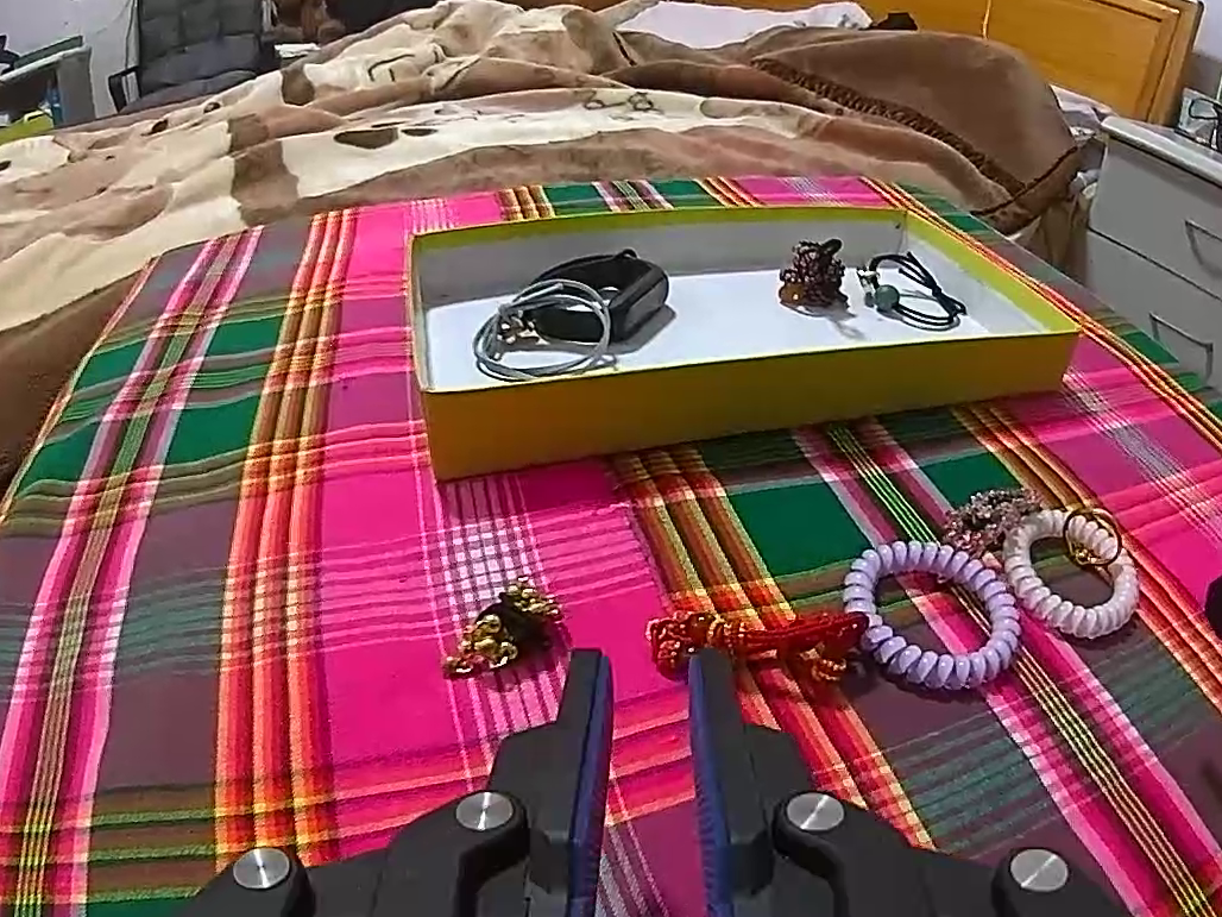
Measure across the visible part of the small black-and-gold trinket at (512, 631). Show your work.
Actual size ~ 3.2 cm
Edges: (458, 677), (552, 598)
Apparent size = sqrt((552 - 458)**2 + (677 - 598)**2) = 123 px
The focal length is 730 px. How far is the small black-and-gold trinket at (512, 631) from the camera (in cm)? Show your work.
Depth = focal length * actual size / apparent size = 730 * 3.2 / 123 = 19.0 cm
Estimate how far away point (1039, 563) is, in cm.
22.1
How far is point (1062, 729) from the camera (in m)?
0.17
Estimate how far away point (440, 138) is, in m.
0.76
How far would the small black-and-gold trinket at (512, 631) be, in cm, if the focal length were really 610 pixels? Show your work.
Depth = focal length * actual size / apparent size = 610 * 3.2 / 123 = 15.9 cm
